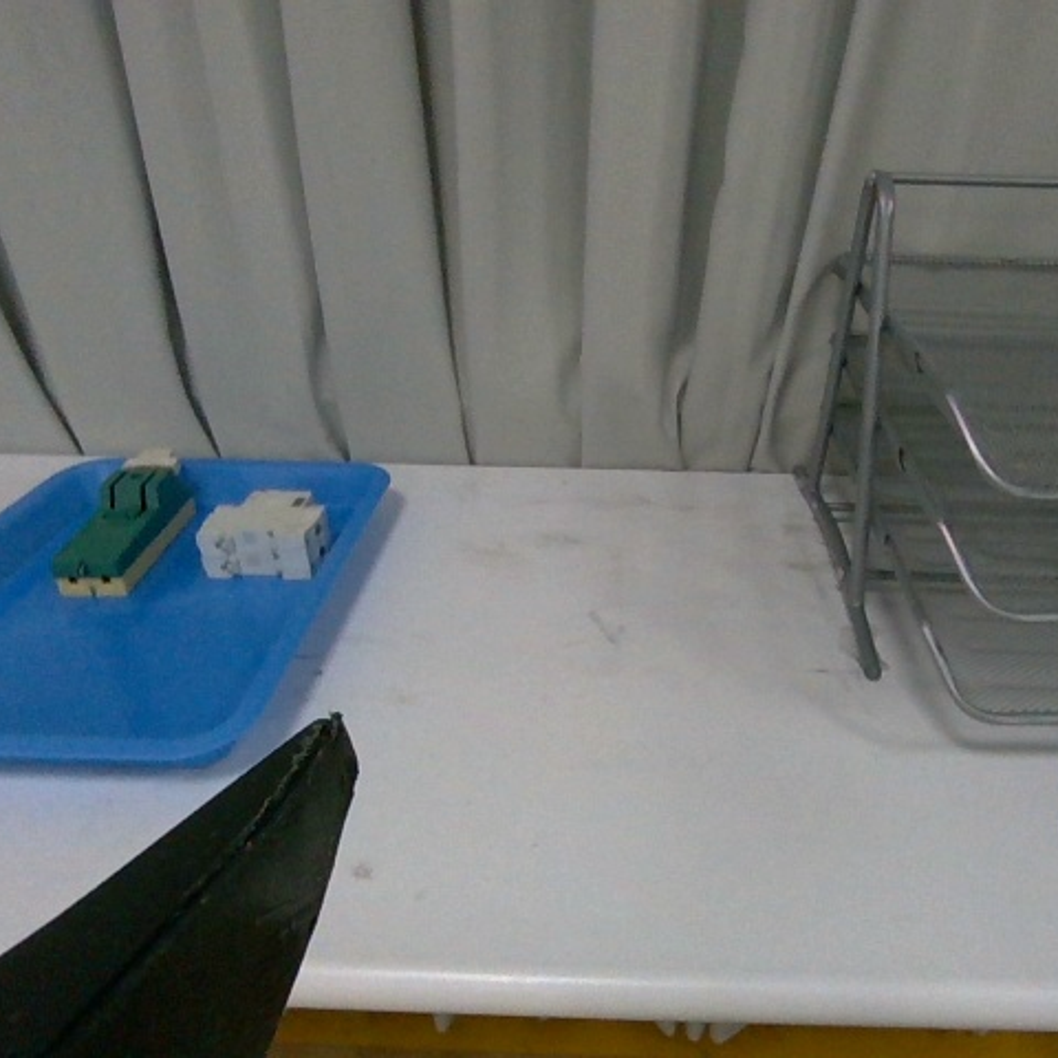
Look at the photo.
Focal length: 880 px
Before the grasp: does the white breaker block seen at [276, 534] fit within a 0.2 m grip aperture?
[A] Yes [B] No
Answer: [A]
